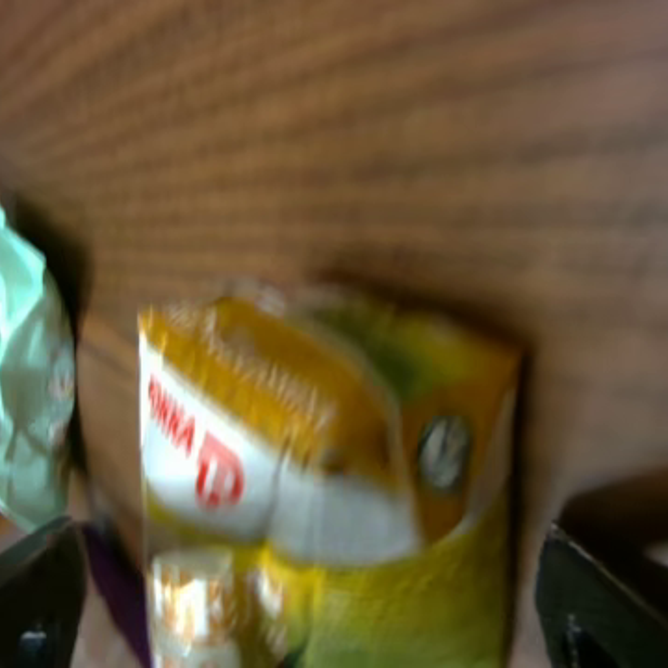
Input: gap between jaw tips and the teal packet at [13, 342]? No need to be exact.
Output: 15 centimeters
